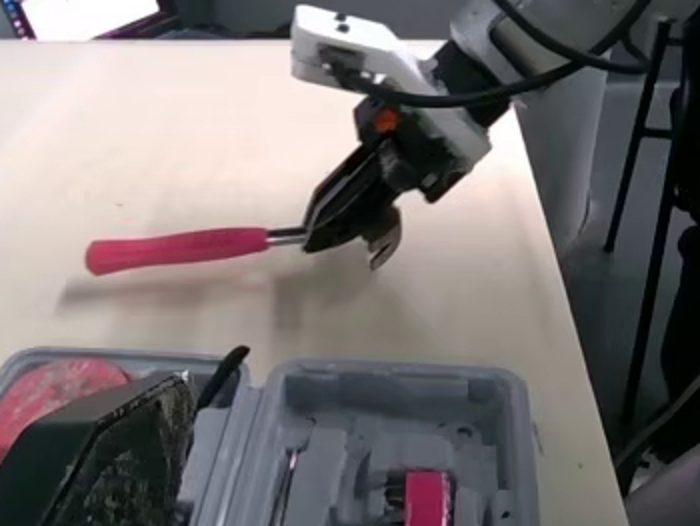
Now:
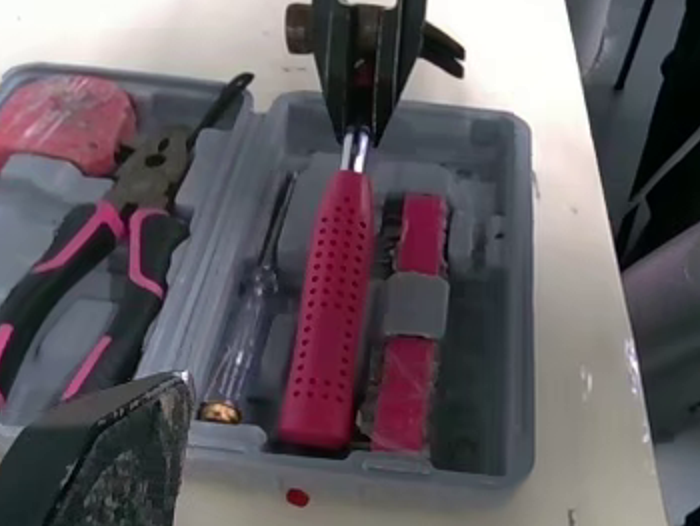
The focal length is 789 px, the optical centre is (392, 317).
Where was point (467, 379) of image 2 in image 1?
out of view
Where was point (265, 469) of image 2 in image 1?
out of view
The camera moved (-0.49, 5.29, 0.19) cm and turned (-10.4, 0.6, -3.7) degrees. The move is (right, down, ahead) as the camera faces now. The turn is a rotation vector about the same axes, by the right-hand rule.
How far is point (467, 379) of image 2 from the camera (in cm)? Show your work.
Same point in image 1: out of view, so can't triangulate
Estimated depth ≈ 27.4 cm
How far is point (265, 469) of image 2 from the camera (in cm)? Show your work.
Same point in image 1: out of view, so can't triangulate
Estimated depth ≈ 23.5 cm
